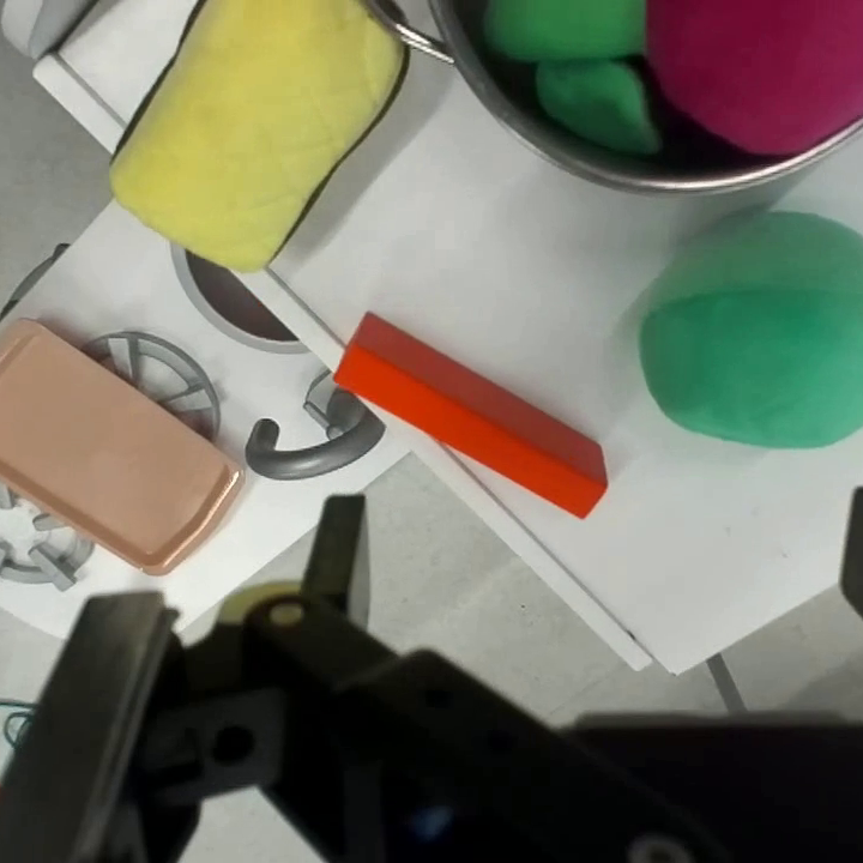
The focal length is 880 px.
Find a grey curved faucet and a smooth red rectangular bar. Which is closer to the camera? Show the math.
Grey curved faucet: pixel (324, 462), depth ≈ 55.8 cm
Smooth red rectangular bar: pixel (471, 414), depth ≈ 26.2 cm
Compare the depths: 26.2 < 55.8
Answer: smooth red rectangular bar
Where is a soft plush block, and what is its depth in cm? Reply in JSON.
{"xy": [263, 132], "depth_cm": 21.1}
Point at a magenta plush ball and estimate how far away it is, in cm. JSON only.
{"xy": [801, 73], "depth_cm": 17.4}
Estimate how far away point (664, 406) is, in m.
0.242
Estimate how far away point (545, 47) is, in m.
0.210
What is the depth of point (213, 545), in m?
0.777
